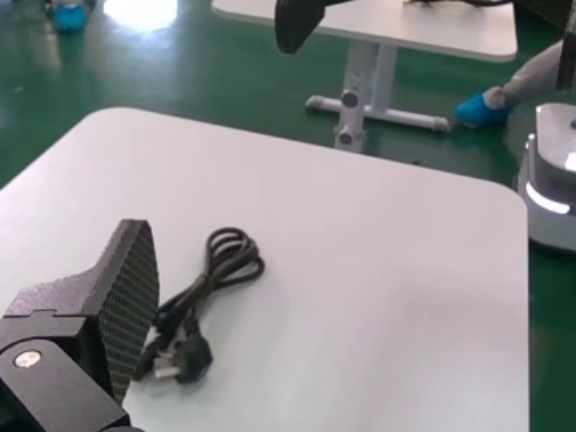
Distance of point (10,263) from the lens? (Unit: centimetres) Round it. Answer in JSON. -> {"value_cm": 72}
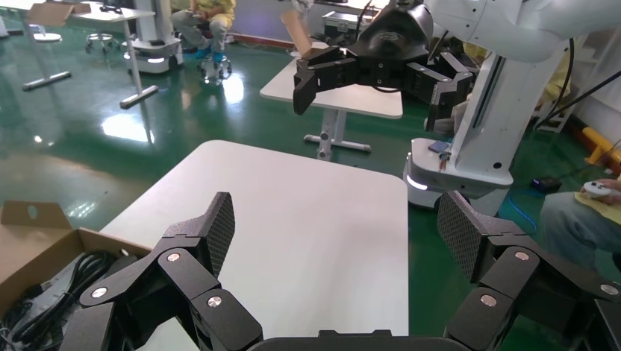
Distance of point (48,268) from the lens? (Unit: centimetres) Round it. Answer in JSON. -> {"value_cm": 52}
